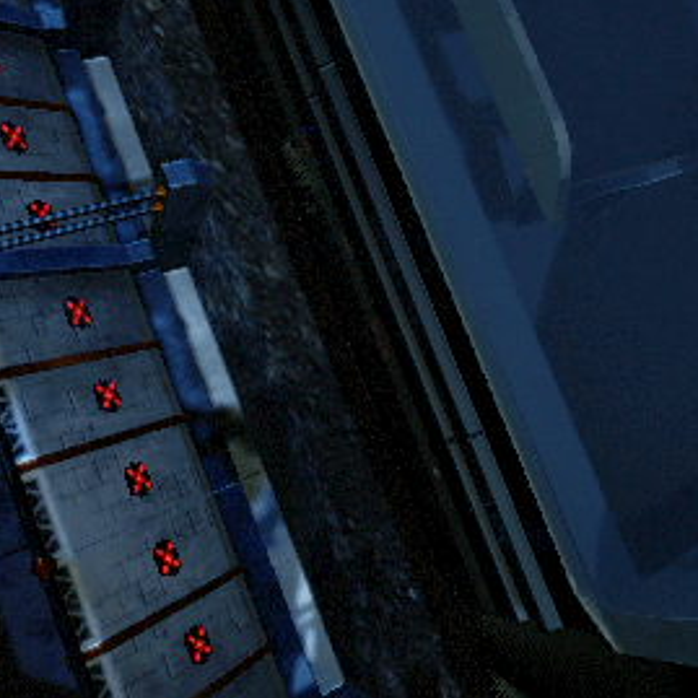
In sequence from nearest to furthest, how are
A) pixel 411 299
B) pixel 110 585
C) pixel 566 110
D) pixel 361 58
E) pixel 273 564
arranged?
pixel 361 58 → pixel 411 299 → pixel 566 110 → pixel 110 585 → pixel 273 564

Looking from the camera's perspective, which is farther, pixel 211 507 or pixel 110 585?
pixel 211 507

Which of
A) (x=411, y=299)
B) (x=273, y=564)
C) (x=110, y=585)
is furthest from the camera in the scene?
(x=273, y=564)

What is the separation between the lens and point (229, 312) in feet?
16.2

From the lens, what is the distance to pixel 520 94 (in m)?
2.37

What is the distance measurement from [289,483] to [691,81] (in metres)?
3.05

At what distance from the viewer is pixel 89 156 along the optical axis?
14.3ft

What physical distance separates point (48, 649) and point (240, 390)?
1.39 metres

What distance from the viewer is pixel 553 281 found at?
3.53 m

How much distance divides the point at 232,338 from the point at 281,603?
144 centimetres

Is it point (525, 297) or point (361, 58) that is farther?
point (525, 297)

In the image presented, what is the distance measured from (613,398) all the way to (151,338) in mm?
2132

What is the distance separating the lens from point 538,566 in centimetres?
294

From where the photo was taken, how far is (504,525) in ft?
9.80

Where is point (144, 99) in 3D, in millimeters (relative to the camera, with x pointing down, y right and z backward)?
(-1444, -1120, -4995)

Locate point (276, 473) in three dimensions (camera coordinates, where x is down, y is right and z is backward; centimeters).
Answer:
(64, -33, -469)

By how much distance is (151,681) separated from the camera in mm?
3571

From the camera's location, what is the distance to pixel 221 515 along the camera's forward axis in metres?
4.21

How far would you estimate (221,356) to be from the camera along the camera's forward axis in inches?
176

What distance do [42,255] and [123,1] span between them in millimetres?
2261

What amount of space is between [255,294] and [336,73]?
2.31 m

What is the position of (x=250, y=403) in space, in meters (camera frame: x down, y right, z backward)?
(0.27, -0.48, -4.74)

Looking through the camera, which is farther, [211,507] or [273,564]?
[273,564]
